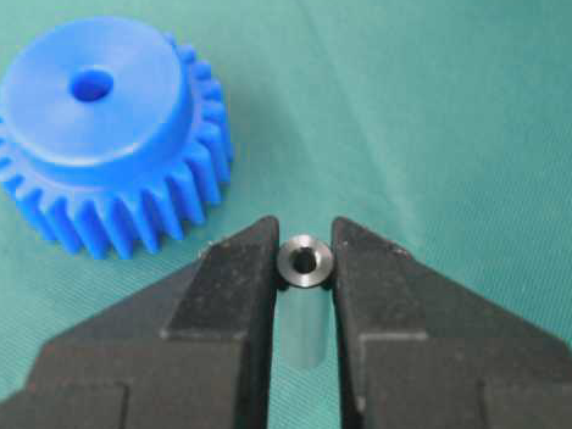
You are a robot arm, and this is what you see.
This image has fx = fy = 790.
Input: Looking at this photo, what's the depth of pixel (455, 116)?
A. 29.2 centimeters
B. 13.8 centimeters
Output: A
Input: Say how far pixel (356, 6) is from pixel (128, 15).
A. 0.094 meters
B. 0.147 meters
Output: A
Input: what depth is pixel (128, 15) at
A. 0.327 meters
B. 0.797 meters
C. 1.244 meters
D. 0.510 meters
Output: A
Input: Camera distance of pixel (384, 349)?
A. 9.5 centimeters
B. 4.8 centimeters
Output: A
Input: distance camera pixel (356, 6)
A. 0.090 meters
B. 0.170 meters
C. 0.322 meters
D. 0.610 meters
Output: C
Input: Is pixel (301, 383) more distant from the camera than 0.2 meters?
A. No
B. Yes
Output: B
